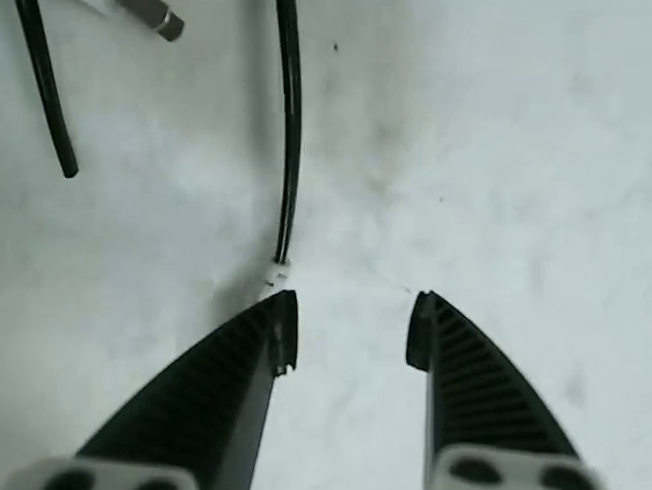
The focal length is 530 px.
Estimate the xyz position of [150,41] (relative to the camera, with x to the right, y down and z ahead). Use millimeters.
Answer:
(-44, -51, 132)

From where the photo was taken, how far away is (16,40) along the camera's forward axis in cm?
13.0

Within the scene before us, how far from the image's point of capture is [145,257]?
0.508ft

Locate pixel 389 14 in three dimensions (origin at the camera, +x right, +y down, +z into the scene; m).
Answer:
(0.016, -0.058, 0.132)

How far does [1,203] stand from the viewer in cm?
14.6

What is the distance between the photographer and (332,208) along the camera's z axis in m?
0.152

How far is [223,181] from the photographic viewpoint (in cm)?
14.7

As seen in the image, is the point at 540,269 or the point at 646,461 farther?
the point at 646,461

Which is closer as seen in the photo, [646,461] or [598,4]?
[598,4]

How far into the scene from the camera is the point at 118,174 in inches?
5.70

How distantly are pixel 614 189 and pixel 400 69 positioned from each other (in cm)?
7.2

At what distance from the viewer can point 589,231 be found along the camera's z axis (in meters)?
0.158

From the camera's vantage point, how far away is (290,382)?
17.5 centimetres

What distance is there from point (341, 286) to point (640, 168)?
92mm

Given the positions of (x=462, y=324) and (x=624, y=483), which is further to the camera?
(x=624, y=483)

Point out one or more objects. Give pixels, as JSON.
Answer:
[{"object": "black cord", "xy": [288, 116]}]

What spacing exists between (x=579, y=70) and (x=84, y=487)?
0.472 ft

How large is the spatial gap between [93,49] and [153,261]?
0.060 metres
